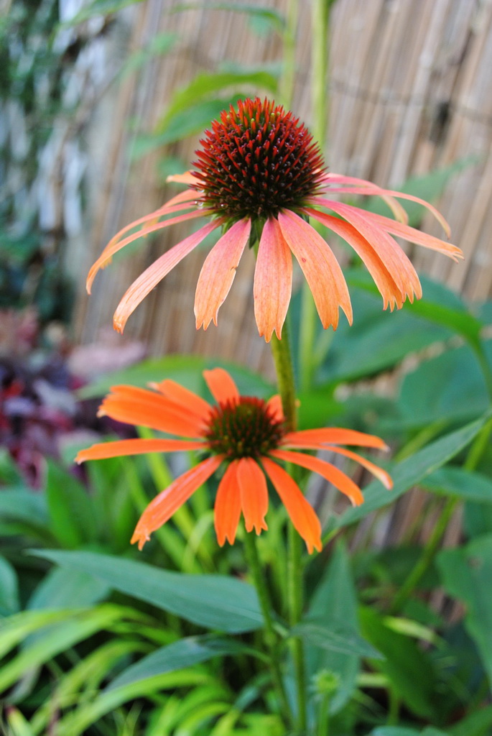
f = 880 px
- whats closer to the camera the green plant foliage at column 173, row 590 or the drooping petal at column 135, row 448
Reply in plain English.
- That would be the drooping petal.
